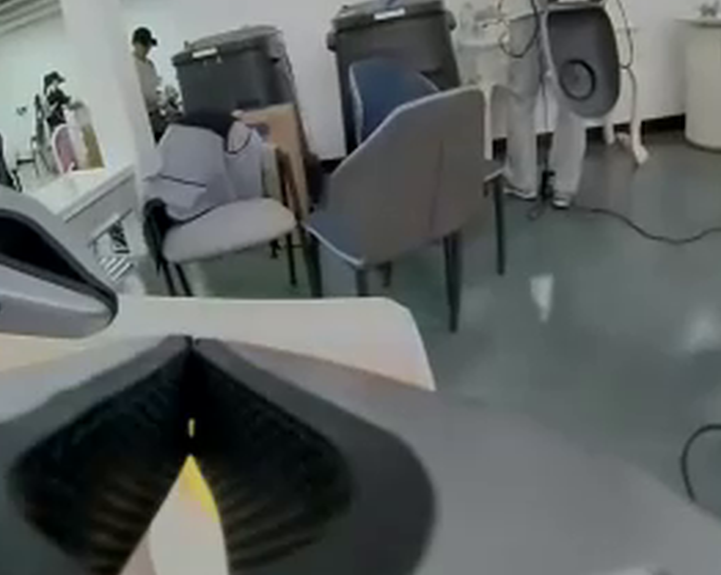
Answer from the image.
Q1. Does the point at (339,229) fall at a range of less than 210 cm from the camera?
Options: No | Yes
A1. Yes

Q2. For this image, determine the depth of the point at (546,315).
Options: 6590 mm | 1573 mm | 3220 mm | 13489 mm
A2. 1573 mm

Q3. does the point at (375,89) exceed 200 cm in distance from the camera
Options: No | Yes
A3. No

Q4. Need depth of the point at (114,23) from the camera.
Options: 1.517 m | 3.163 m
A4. 1.517 m

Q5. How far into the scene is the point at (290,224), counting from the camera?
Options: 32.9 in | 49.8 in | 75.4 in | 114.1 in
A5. 49.8 in

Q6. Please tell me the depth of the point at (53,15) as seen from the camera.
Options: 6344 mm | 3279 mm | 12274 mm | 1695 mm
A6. 3279 mm

